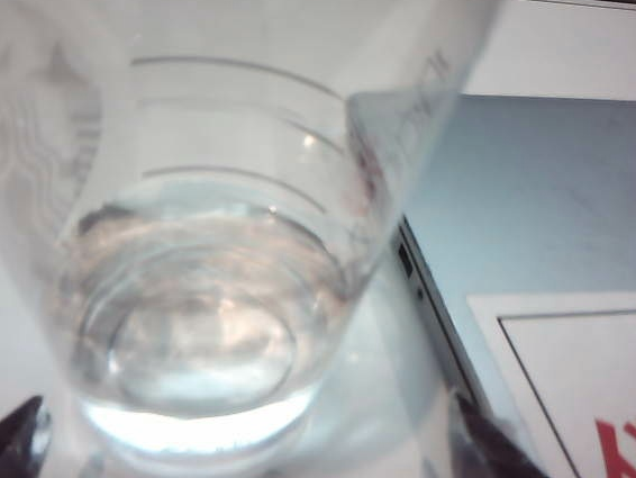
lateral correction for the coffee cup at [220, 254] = Left.
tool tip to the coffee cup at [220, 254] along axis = 8.3 centimeters.
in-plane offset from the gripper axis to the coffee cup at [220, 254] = Left 1.8 centimeters, then down 2.1 centimeters.
